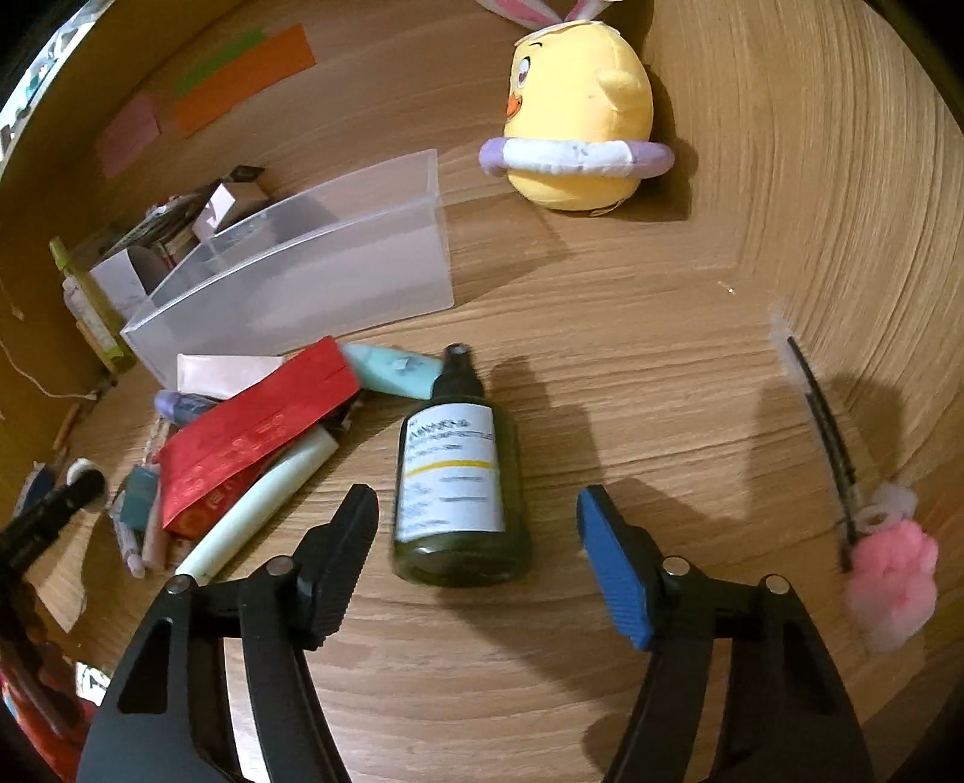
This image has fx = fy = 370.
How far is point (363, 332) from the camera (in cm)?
22.7
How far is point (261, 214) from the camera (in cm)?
28.1
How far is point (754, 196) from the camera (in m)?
0.155
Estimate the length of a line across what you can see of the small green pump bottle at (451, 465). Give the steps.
Real size ≈ 3.7 cm
Opposite edges: (397, 465), (519, 465)
Size in pixels = 519 − 397 = 122 px
